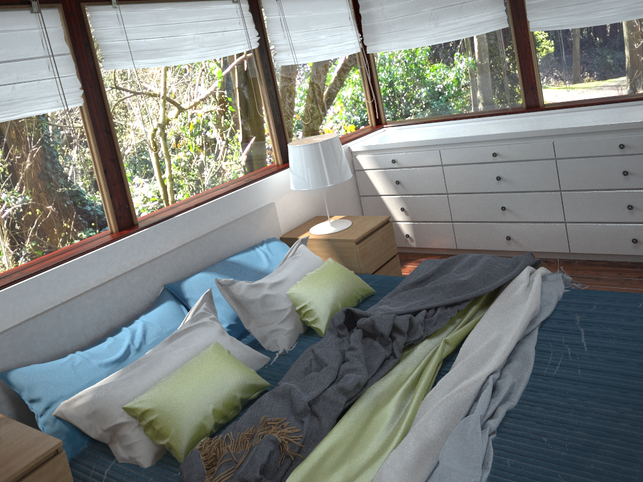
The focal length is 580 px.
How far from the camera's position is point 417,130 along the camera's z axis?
4601 mm

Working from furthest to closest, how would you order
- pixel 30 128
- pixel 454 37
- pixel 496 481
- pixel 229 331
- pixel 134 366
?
1. pixel 454 37
2. pixel 229 331
3. pixel 30 128
4. pixel 134 366
5. pixel 496 481

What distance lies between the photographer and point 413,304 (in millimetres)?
2659

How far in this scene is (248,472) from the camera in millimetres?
1948

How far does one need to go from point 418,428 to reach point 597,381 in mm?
679

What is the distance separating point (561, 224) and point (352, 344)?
2.03 meters

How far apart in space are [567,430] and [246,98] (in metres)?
2.69

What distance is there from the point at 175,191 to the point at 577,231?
8.22 feet

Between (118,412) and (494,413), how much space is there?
135 cm

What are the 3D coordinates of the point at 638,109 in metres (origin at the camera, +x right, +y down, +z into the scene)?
(2.02, -0.83, 3.59)

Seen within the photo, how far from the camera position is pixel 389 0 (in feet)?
14.7

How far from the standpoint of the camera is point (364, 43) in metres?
4.73

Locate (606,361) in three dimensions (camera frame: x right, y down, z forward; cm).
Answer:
(104, 43, 223)

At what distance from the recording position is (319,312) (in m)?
2.88

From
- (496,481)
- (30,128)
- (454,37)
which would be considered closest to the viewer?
(496,481)

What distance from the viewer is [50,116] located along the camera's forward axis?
8.94ft

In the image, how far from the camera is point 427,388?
7.28 feet

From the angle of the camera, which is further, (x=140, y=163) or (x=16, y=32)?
(x=140, y=163)

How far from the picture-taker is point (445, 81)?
457 cm

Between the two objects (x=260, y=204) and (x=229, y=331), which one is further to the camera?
(x=260, y=204)

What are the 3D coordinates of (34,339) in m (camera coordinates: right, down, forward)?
(-1.22, 0.41, 2.59)

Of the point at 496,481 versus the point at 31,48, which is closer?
the point at 496,481

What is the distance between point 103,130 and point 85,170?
0.74ft
